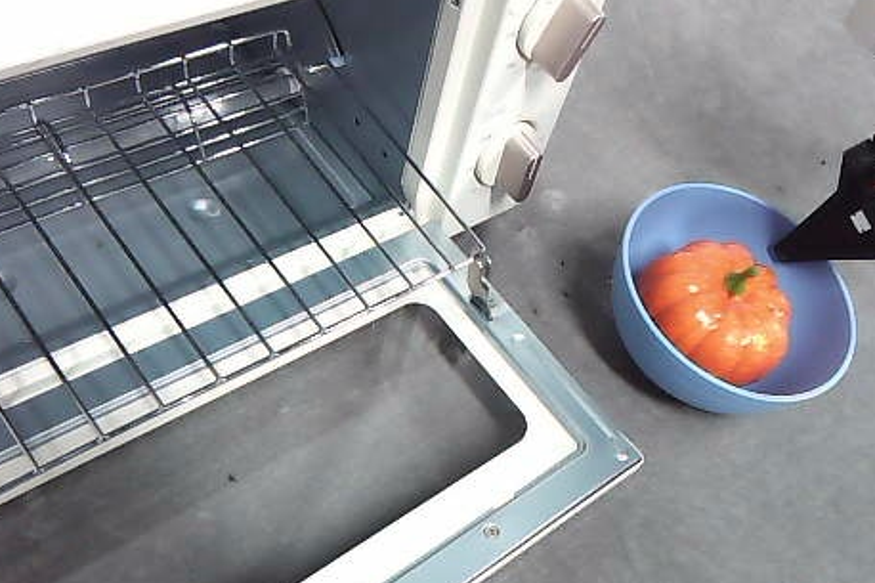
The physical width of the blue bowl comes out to 130 mm.
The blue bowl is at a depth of 502 mm.
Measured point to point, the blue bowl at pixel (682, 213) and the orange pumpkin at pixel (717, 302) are 74 mm apart.
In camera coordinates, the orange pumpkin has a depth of 457 mm.
